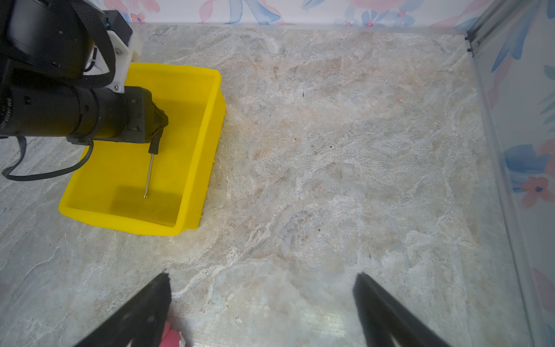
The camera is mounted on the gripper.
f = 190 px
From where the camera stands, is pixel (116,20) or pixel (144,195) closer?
pixel (116,20)
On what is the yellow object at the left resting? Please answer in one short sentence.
The yellow object is resting on a grey, marbled surface.
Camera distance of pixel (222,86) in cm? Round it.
40
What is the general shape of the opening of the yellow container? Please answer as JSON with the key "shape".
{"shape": "rectangular"}
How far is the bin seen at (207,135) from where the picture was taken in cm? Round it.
29
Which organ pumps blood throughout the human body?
The heart
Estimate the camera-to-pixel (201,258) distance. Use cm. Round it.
30
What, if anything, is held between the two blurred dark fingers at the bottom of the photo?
Nothing
